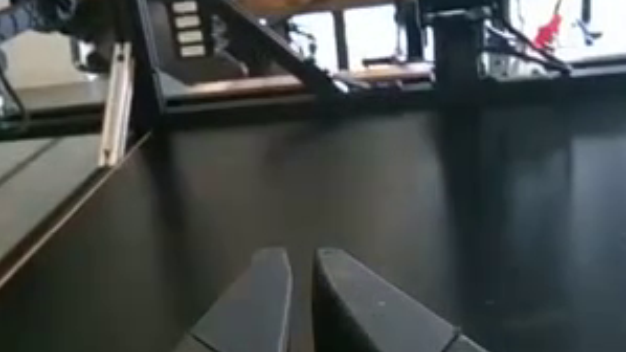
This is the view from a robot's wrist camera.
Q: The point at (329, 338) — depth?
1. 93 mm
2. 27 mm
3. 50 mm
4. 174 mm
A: 1. 93 mm
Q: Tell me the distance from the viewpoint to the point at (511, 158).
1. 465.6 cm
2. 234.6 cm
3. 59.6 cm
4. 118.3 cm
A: 3. 59.6 cm
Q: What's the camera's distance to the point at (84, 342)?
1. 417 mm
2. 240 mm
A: 1. 417 mm
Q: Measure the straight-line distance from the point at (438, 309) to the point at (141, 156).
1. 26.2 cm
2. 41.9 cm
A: 2. 41.9 cm
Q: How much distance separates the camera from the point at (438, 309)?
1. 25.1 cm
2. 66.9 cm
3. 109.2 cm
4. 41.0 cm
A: 4. 41.0 cm
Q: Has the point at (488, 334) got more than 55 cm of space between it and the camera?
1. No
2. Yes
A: 1. No
